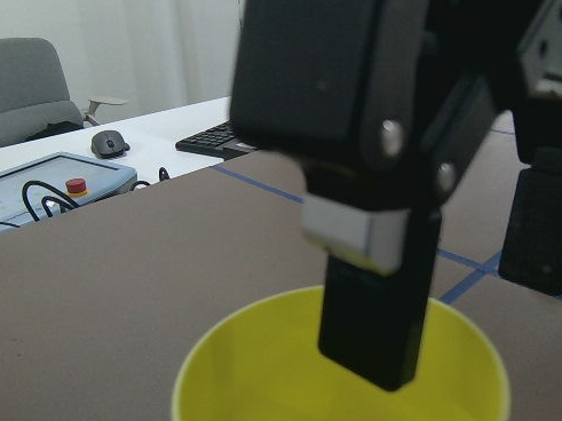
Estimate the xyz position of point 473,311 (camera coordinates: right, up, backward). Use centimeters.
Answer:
(14.8, -7.8, -40.1)

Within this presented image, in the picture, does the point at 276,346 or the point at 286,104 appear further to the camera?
the point at 276,346

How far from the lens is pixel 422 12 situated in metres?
0.088

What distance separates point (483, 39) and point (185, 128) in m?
1.146

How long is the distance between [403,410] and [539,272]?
7.1 centimetres

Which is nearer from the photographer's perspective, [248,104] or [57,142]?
[248,104]

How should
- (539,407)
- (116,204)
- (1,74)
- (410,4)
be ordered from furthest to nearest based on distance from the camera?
(1,74) → (116,204) → (539,407) → (410,4)

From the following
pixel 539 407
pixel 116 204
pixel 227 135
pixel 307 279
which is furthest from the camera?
pixel 227 135

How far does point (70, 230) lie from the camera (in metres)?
0.563

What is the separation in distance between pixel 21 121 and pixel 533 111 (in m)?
1.917

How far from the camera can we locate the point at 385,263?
107 millimetres

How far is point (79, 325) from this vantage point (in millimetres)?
411

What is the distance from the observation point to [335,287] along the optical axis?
123 mm

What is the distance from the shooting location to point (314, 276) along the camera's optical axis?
0.459m

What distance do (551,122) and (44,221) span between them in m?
0.544

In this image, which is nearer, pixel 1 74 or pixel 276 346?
pixel 276 346

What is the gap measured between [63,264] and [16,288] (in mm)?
46

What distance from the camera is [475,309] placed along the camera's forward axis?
0.404 metres

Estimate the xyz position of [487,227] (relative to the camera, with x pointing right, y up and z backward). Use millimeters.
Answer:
(210, -17, -531)

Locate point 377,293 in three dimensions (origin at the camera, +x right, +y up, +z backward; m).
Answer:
(0.021, -0.018, -0.116)

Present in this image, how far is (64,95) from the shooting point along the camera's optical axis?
1.962m

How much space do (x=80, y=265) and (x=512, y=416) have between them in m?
0.378

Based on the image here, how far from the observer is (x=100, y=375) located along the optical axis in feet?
1.174
